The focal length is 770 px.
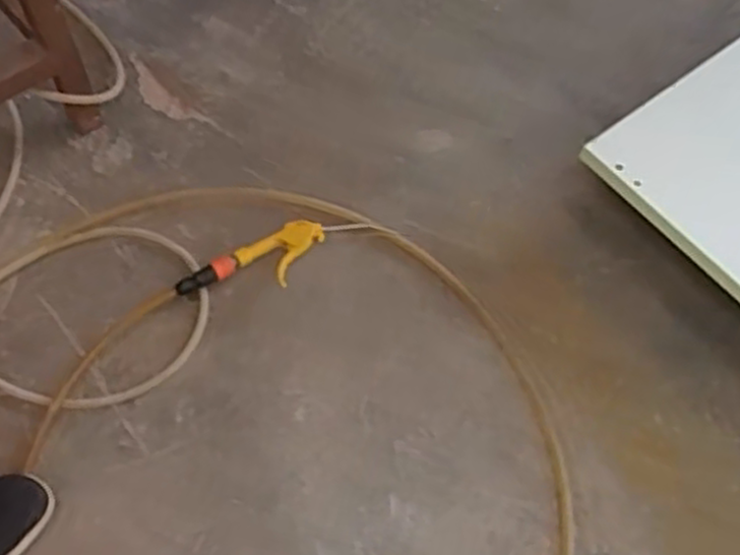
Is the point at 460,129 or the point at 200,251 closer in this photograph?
the point at 200,251

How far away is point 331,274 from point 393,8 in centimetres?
56.2

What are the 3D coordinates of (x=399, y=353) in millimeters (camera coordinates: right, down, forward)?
(39, 98, 1000)

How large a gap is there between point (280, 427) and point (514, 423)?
0.293 metres

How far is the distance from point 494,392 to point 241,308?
13.64 inches

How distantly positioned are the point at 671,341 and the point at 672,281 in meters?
0.083

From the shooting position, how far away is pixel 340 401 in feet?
3.161

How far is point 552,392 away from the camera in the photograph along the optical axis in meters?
0.981

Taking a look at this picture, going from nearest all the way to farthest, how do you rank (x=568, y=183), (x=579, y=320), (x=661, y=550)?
(x=661, y=550) → (x=579, y=320) → (x=568, y=183)

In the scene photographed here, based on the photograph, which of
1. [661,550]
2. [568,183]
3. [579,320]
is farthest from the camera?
[568,183]

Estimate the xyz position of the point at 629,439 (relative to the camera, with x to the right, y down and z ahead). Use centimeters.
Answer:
(31.9, 19.9, 94.8)

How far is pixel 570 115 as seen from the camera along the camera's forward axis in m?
1.198

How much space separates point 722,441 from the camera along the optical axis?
95.4 cm

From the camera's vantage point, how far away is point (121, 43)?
4.011 feet

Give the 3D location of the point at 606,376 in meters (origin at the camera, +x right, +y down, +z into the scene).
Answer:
(0.300, 0.126, 0.979)

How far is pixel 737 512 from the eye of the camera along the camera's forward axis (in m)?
0.911

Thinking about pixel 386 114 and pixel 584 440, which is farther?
pixel 386 114

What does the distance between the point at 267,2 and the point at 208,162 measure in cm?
34.1

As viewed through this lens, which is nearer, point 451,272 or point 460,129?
point 451,272

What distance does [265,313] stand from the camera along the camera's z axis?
1016mm

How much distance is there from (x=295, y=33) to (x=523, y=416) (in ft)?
2.383

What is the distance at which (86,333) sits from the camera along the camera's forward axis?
99.1 cm

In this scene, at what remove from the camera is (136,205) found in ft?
3.543
